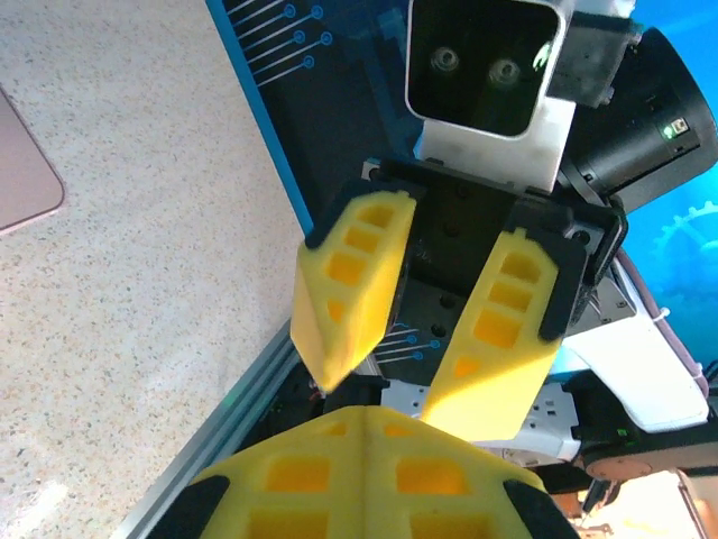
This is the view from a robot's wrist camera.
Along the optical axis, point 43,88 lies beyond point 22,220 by 12 cm.
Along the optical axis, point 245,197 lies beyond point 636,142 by 41 cm.
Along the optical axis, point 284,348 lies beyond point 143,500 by 23 cm.
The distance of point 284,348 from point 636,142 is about 49 cm.
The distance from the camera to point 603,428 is 40 cm.
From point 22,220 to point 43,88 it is 19 cm.
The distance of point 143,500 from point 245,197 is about 37 cm.
